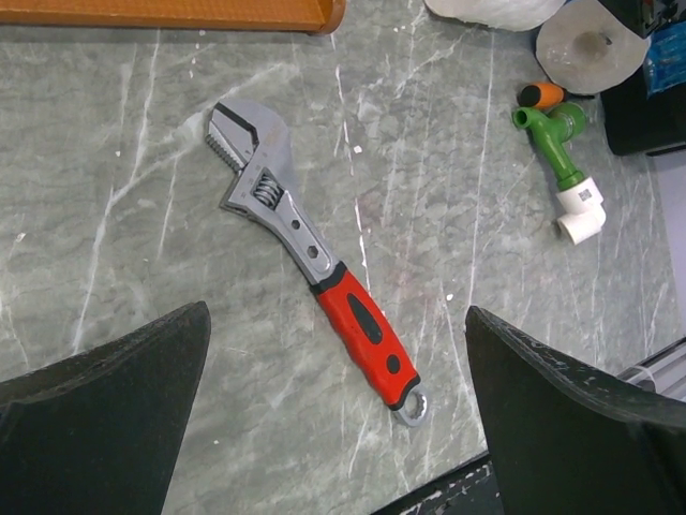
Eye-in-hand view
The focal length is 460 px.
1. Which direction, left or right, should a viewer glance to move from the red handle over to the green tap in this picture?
Right.
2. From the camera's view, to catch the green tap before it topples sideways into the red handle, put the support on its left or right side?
Left.
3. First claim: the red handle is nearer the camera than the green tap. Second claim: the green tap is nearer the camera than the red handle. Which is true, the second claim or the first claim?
The first claim.
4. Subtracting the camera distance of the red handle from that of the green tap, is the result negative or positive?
Positive.
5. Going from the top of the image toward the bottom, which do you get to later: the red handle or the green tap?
The red handle.
